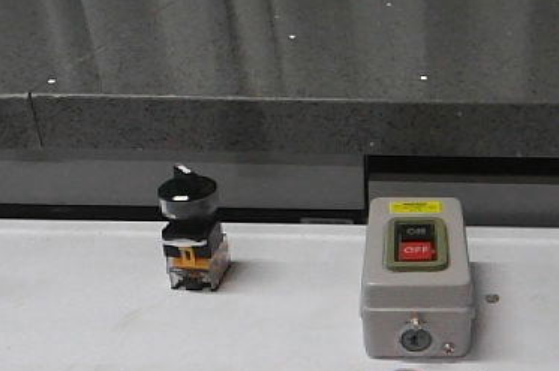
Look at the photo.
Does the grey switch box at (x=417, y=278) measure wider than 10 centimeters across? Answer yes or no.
no
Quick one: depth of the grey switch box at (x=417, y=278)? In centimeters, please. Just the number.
37.5
